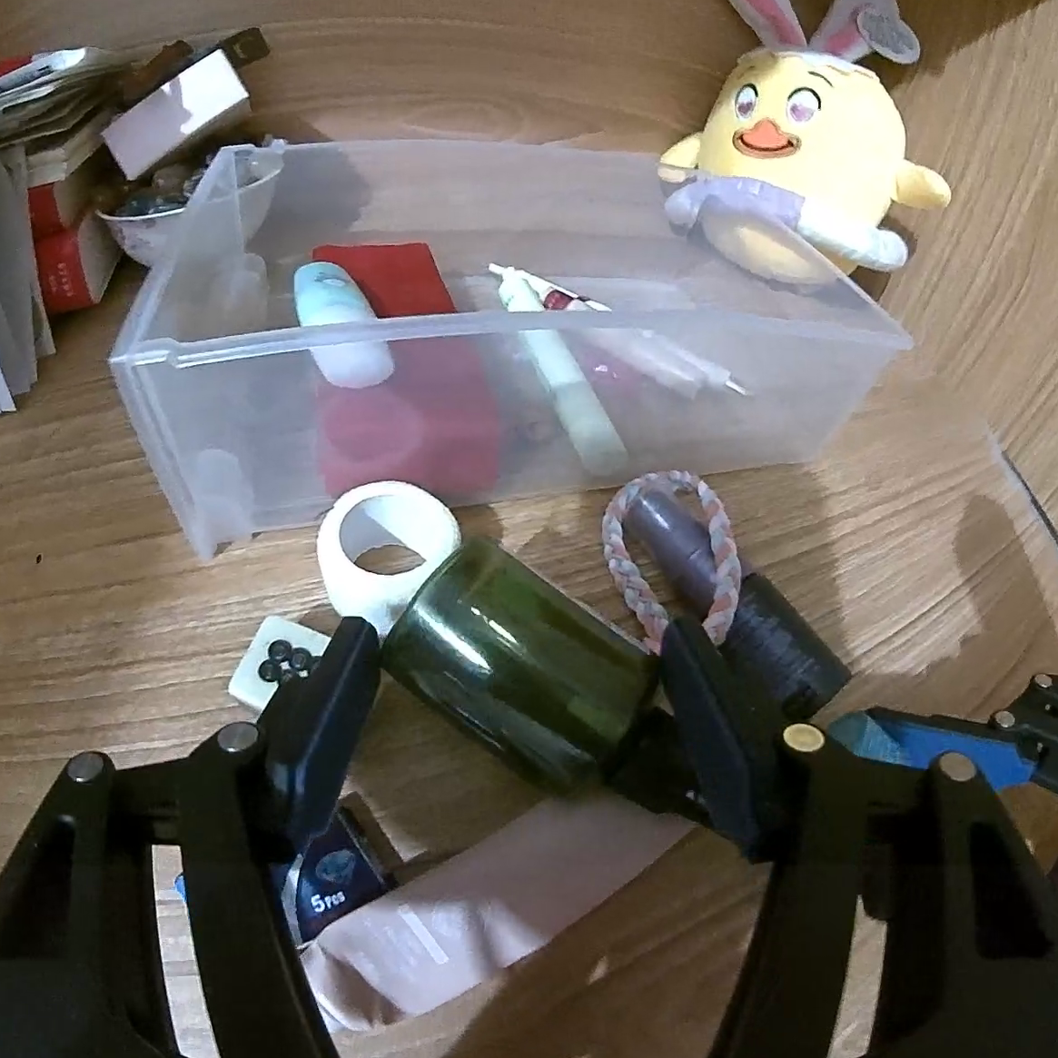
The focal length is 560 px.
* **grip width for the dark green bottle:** 3.7 cm
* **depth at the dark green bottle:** 10.9 cm
